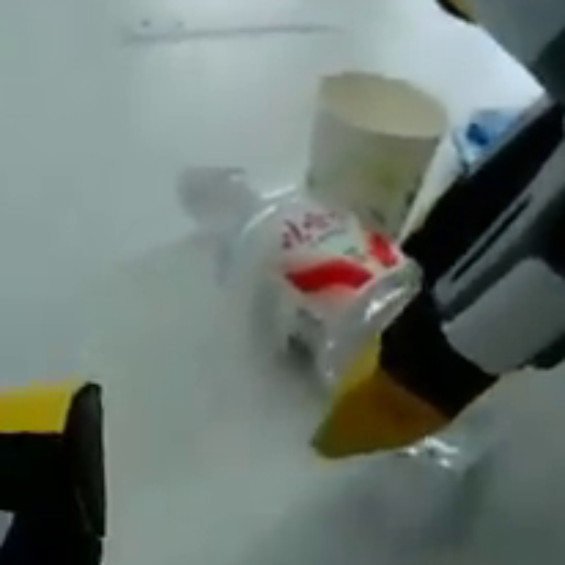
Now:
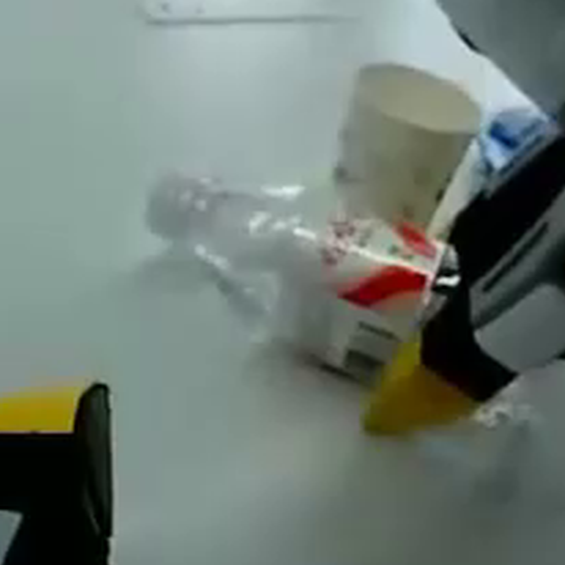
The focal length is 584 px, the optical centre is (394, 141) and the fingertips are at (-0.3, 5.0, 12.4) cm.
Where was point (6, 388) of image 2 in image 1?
[0, 388]
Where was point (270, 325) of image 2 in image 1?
[257, 333]
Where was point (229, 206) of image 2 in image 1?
[215, 217]
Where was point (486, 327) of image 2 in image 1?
[458, 316]
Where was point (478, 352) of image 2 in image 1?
[451, 349]
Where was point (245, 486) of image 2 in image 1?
[235, 492]
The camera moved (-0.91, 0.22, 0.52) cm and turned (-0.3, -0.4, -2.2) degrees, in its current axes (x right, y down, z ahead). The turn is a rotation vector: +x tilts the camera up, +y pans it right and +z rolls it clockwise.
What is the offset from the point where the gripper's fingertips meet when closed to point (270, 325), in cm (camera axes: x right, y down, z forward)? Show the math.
Same point in image 1: (257, 333)
Lens distortion: too large to triangulate
Estimated depth ≈ 22.6 cm
Right of the camera ≈ -5.1 cm
Down from the camera ≈ 7.5 cm
From the fingertips = (right, down, depth) - fingertips = (-5.1, 7.5, 22.6) - (-0.3, 5.0, 12.4) = (-4.8, 2.5, 10.2) cm
Would closing now pinch that exact spot? no
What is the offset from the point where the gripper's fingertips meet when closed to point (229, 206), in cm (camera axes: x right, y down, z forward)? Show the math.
Same point in image 1: (215, 217)
Lens distortion: too large to triangulate
Estimated depth ≈ 23.7 cm
Right of the camera ≈ -6.9 cm
Down from the camera ≈ 2.7 cm
From the fingertips = (right, down, depth) - fingertips = (-6.9, 2.7, 23.7) - (-0.3, 5.0, 12.4) = (-6.6, -2.3, 11.3) cm
Would closing now pinch that exact spot? no
